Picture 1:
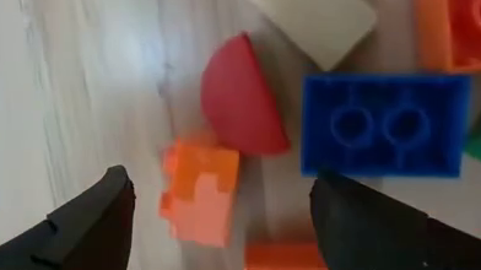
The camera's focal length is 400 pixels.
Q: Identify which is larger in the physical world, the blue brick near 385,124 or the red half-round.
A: the blue brick
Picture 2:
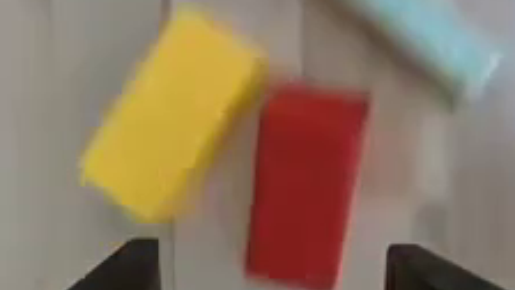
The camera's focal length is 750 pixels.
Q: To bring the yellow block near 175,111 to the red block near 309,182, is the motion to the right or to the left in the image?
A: right
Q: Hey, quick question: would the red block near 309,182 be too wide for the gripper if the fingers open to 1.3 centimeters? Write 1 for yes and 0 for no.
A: 1
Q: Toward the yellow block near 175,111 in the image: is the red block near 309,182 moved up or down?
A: up
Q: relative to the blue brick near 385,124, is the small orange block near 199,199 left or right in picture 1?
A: left
